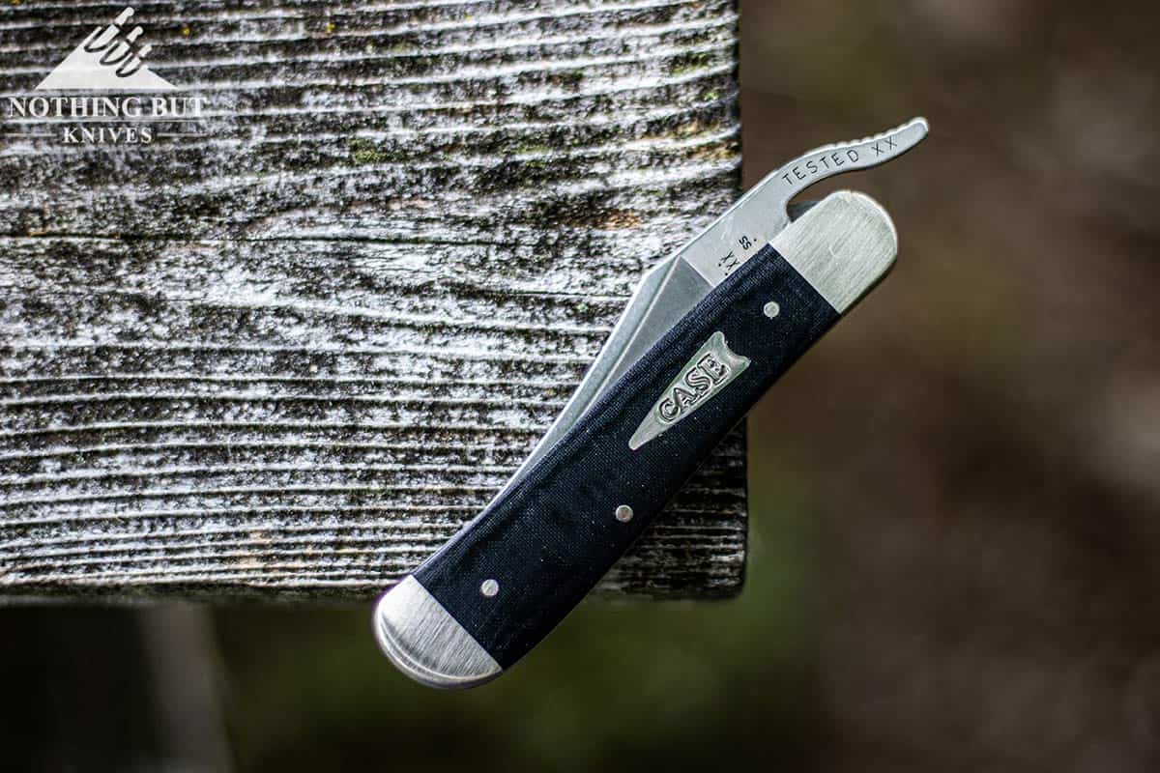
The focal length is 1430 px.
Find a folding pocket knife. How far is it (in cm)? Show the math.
Location: (648, 415)
Endpoints: (411, 674), (916, 118)
Apparent span = sqrt((916 - 411)^2 + (674 - 118)^2) = 751 px
Actual span ≈ 12.1 cm
Distance = focal length * actual span / apparent span = 1430 * 12.1 / 751 = 23.0 cm
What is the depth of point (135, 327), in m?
0.239
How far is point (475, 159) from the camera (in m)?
0.235
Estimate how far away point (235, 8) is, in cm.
23.6
